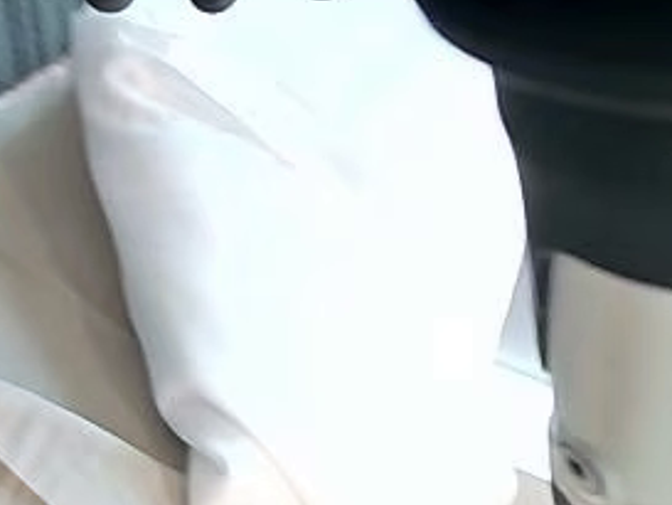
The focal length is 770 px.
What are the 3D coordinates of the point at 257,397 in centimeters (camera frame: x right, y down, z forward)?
(-3.8, 6.9, 37.7)

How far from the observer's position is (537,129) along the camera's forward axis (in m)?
0.074

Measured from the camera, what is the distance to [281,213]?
0.453 metres

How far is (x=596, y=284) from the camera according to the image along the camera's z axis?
0.267ft

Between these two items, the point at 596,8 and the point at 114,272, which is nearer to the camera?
the point at 596,8

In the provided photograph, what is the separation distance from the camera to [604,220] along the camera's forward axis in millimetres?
76

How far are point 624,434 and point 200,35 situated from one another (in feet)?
1.631

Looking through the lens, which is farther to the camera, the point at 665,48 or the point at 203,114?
the point at 203,114

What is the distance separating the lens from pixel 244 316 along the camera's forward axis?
399 millimetres

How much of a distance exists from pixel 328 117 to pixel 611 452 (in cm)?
45.4

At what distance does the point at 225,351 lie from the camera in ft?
1.255

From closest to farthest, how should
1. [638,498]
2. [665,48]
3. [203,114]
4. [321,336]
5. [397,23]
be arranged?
[665,48]
[638,498]
[321,336]
[203,114]
[397,23]

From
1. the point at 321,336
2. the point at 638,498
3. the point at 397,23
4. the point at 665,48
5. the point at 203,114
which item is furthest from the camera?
the point at 397,23

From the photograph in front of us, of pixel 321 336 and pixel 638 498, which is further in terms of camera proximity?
pixel 321 336

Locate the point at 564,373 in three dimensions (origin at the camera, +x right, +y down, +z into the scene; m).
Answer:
(0.025, 0.013, 0.093)

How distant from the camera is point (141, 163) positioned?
435 millimetres

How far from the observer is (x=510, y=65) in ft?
0.229

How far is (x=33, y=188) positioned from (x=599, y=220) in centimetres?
45.9

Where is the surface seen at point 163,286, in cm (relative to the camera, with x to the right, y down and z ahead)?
(-8.9, 1.8, 39.6)

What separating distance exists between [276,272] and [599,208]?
0.357m

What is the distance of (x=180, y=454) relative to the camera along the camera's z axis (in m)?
0.370

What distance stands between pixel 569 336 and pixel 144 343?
327mm

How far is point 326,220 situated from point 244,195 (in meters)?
0.054
